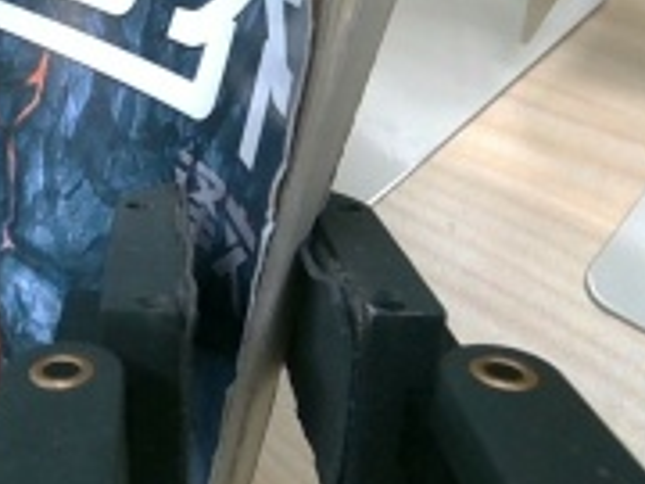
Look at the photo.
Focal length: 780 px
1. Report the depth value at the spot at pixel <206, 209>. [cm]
10 cm
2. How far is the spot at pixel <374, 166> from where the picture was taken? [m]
0.26 m
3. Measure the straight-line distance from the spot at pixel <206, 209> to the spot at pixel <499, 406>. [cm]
5 cm
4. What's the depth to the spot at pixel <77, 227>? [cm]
12 cm
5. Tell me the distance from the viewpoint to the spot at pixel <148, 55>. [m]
0.10 m
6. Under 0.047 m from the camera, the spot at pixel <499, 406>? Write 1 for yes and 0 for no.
0
